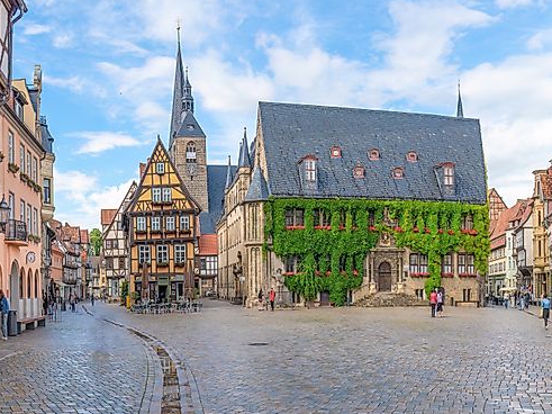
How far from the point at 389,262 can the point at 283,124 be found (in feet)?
46.6

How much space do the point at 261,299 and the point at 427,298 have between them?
1400cm

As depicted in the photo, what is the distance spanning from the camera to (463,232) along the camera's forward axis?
65.0m

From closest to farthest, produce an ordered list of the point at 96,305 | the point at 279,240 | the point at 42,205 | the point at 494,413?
the point at 494,413
the point at 42,205
the point at 279,240
the point at 96,305

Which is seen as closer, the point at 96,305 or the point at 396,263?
the point at 396,263

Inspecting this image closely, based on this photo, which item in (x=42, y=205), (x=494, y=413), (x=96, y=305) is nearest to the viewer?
(x=494, y=413)

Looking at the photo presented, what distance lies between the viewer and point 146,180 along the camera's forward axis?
65.8 metres

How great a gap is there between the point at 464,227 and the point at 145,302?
2877cm

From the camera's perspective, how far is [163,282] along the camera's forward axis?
6689 cm

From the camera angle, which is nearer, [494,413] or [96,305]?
[494,413]

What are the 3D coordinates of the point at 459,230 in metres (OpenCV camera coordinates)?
(14.97, 1.91, 64.75)

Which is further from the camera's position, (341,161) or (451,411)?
(341,161)

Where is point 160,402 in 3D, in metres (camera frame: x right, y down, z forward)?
(-1.73, 2.91, 11.46)

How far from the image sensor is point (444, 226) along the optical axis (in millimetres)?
64402

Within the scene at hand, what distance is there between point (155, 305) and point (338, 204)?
1936 centimetres

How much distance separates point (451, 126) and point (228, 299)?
27363mm

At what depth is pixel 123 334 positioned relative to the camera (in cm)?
2747

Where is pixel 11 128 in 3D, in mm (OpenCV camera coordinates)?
(-10100, -2992, 29291)

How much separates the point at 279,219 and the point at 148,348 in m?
38.3

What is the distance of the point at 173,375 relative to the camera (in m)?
14.9

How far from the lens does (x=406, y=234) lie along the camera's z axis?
62805 mm

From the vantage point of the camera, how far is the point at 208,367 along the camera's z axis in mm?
16115

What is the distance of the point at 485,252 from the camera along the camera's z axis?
213ft
